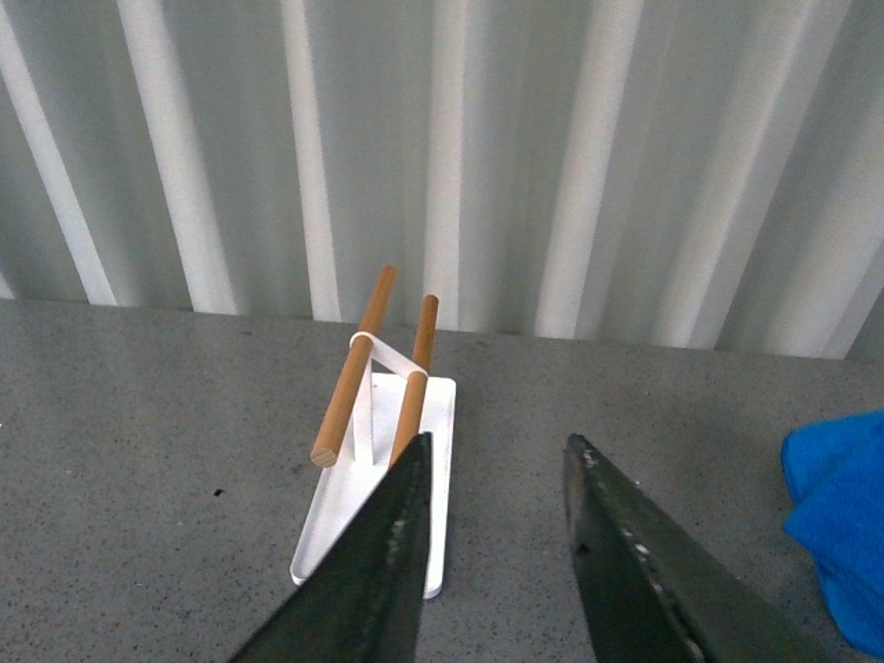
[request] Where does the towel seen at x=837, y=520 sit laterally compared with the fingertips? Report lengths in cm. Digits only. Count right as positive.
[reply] 23.6
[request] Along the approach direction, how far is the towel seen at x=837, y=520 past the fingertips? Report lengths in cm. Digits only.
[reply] 15.9
